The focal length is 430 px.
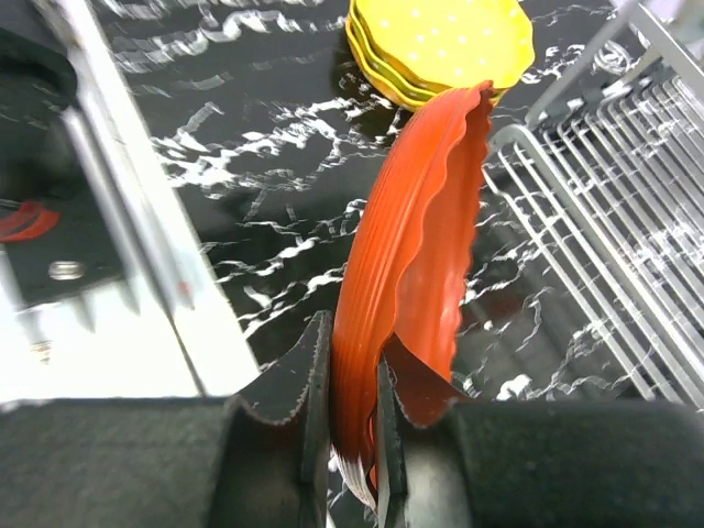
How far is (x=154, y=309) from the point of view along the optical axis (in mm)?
310

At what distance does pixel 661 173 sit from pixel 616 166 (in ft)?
0.241

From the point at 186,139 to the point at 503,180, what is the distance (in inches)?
12.33

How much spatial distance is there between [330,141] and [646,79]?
364 mm

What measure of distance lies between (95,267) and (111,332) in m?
0.049

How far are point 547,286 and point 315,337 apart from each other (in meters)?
0.361

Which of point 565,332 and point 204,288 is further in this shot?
point 565,332

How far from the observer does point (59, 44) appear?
0.750 feet

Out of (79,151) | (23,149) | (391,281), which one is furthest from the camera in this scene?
(79,151)

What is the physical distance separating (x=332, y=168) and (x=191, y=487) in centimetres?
38.3

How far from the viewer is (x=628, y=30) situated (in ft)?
2.087

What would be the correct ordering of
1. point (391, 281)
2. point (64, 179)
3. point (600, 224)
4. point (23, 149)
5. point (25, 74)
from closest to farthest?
1. point (391, 281)
2. point (25, 74)
3. point (23, 149)
4. point (64, 179)
5. point (600, 224)

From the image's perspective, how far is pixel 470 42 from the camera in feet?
1.479

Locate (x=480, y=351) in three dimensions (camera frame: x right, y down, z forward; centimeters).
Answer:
(10.7, 7.2, 37.3)

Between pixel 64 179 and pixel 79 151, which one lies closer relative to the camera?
pixel 64 179

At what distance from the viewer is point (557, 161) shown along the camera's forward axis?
489 millimetres

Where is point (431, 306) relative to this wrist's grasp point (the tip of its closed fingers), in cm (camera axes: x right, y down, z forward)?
(3.7, -0.2, 5.4)

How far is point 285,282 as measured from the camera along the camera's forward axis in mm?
346

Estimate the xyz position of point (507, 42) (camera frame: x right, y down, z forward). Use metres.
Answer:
(0.163, -0.244, 0.461)

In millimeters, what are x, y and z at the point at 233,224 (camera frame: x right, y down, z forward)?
(-100, -36, 351)

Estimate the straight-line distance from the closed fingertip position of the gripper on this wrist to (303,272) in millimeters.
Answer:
209

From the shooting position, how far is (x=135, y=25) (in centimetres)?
39.4

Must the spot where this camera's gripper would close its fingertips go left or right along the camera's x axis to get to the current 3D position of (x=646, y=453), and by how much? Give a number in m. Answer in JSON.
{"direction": "right", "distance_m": 0.023}

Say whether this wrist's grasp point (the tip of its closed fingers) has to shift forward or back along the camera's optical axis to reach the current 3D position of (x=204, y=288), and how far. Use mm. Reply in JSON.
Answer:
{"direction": "forward", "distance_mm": 176}

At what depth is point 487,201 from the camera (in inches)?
17.21

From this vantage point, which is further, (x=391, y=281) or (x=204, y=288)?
(x=204, y=288)

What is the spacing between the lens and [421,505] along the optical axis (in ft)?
0.176
